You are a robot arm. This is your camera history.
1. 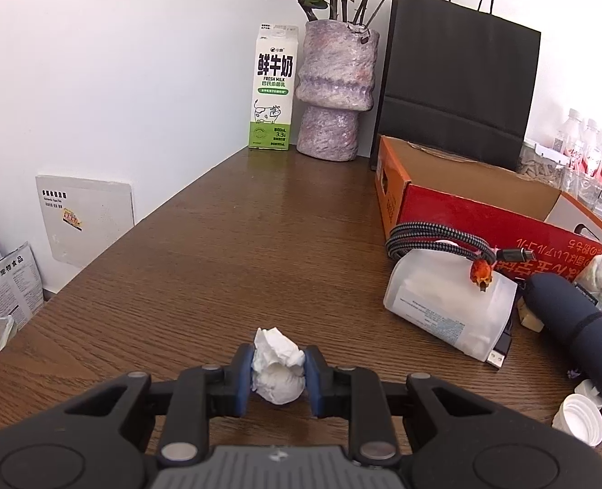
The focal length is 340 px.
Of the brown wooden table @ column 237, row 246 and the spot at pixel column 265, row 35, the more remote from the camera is the spot at pixel column 265, row 35.
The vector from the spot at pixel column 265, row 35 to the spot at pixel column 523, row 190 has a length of 487 mm.
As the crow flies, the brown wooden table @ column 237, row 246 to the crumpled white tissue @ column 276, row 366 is 163 mm.
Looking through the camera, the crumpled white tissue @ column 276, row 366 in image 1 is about 134 mm away.
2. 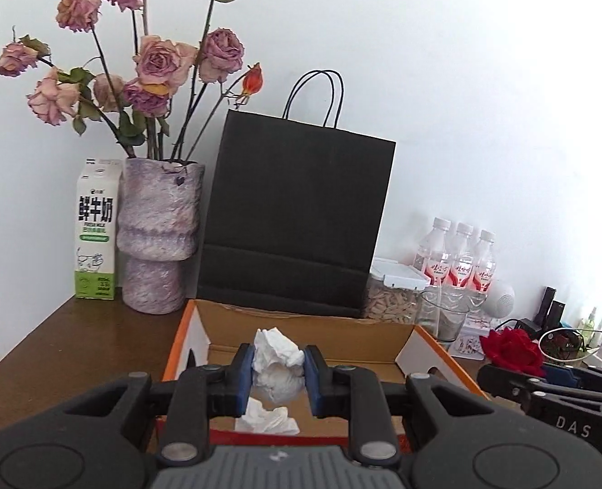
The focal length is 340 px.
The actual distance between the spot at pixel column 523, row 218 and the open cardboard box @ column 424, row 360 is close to 461 mm.
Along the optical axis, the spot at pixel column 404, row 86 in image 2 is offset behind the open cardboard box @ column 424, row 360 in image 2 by 137 mm.
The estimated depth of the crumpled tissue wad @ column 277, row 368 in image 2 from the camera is 133 mm.
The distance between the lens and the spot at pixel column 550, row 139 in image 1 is 544 mm.
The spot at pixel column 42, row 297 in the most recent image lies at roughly 565 mm from the camera.
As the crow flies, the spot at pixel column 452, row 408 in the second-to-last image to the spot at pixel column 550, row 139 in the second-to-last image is 720 mm.
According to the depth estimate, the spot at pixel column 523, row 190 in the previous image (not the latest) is 447 mm from the camera.
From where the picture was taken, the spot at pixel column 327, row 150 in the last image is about 475 mm away.
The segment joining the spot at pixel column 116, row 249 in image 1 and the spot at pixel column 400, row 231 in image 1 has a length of 229 mm.
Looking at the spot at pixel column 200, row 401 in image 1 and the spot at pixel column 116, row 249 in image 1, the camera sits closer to the spot at pixel column 200, row 401 in image 1.
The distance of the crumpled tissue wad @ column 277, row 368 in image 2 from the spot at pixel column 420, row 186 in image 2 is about 555 mm.
